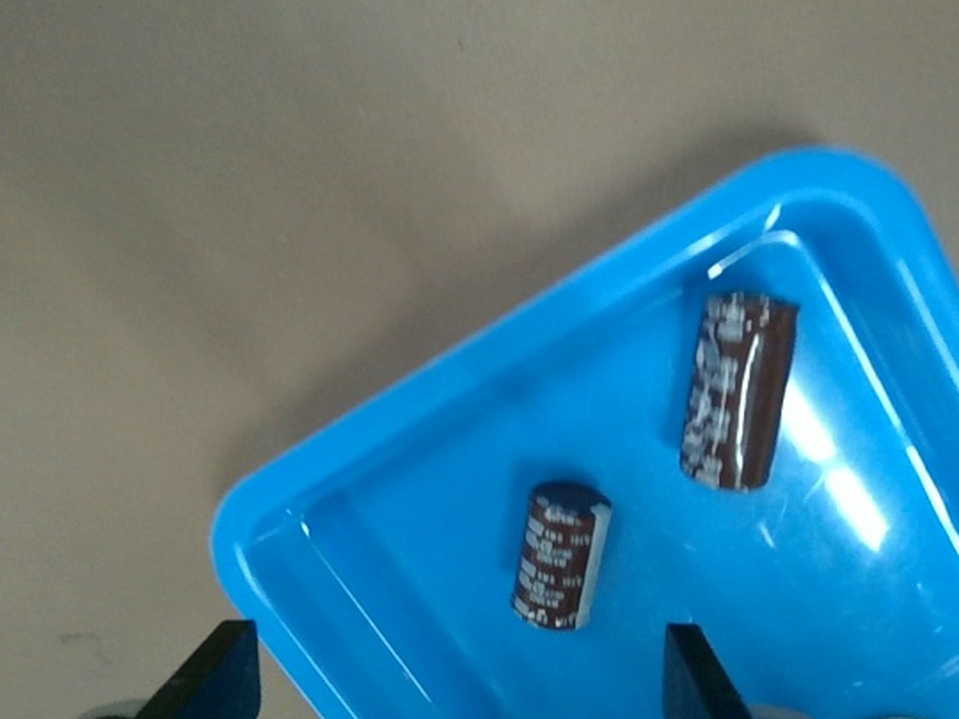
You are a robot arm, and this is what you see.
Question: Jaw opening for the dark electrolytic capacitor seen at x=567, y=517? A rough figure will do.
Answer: Just about 0.03 m.

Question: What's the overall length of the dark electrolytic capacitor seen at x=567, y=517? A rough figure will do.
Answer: It measures roughly 0.05 m.

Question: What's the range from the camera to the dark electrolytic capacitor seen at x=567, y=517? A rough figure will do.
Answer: Roughly 0.23 m from the viewpoint.

